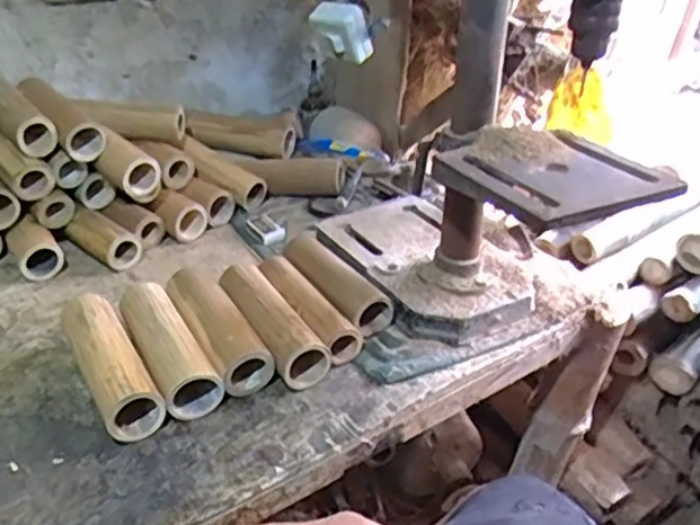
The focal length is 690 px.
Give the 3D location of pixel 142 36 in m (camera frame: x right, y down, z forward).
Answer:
(-0.319, -0.348, 1.048)

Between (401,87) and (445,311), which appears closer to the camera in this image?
(445,311)

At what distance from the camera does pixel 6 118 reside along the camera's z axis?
87.6cm

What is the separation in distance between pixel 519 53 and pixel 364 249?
0.32 meters

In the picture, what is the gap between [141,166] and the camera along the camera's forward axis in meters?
0.88

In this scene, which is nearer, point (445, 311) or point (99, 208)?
point (445, 311)

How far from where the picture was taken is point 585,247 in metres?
1.07

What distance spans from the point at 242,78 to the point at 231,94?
0.108ft

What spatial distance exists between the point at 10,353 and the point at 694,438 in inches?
39.83

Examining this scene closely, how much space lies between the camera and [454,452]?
3.553 ft

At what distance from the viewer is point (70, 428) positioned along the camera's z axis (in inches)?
25.74

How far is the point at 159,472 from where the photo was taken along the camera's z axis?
2.033 feet

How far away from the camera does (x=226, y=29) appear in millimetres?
1123

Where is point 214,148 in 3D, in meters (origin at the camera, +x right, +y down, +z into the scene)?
(-0.211, -0.178, 1.069)

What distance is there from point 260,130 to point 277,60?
19.1cm

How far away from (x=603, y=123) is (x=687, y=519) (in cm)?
69.0

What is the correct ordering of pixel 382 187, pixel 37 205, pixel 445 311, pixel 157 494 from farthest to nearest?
pixel 382 187 > pixel 37 205 > pixel 445 311 > pixel 157 494

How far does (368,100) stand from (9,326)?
0.69 m

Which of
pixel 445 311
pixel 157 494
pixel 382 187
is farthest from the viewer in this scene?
pixel 382 187

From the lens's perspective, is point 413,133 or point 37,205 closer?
point 37,205

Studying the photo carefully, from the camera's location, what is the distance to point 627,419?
1133mm

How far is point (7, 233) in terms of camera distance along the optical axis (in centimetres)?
87.8

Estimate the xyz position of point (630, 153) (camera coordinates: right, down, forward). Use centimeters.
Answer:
(97.5, -37.9, 248.1)
